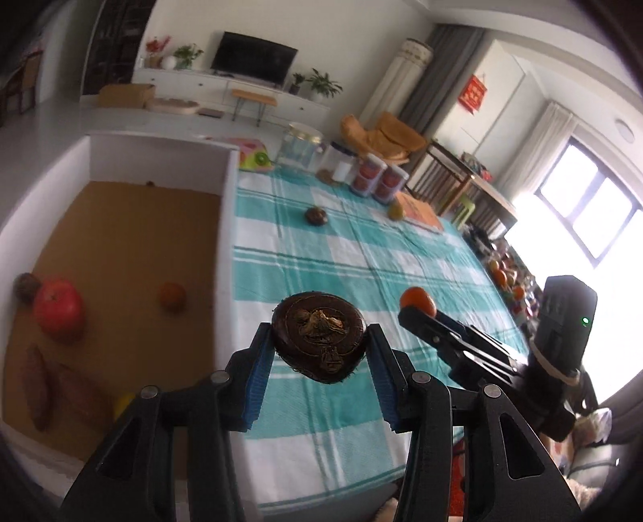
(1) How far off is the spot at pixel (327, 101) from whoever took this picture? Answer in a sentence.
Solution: As far as I can tell, the spot at pixel (327, 101) is 2497 millimeters from the camera.
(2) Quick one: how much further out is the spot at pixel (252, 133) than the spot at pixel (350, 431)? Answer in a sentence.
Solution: From the viewpoint, the spot at pixel (252, 133) is farther than the spot at pixel (350, 431) by approximately 1779 millimeters.
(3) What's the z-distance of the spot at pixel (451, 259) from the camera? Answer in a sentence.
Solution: In this image, the depth of the spot at pixel (451, 259) is roughly 701 millimeters.
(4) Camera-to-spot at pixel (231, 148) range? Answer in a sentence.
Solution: The estimated depth of the spot at pixel (231, 148) from the camera is 369 millimeters.
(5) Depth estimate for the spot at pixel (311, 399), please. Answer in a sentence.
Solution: Measured from the camera, the spot at pixel (311, 399) is 263 millimeters away.
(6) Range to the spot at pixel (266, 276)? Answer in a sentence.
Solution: The camera depth at the spot at pixel (266, 276) is 361 millimeters.
